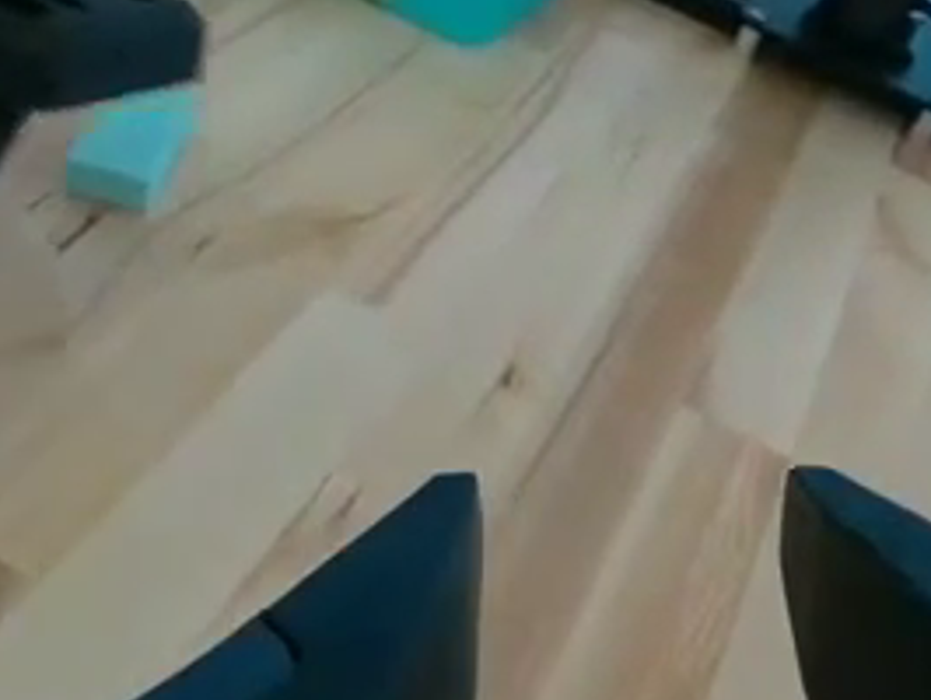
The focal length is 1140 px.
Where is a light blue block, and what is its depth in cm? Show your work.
Location: (120, 159)
Opposite edges: (71, 148), (183, 148)
Apparent size = 183 - 71 = 112 px
Actual size: about 4.0 cm
Depth = focal length * actual size / apparent size = 1140 * 4.0 / 112 = 40.7 cm
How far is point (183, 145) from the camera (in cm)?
44.0
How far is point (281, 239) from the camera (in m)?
0.420
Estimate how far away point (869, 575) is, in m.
0.084
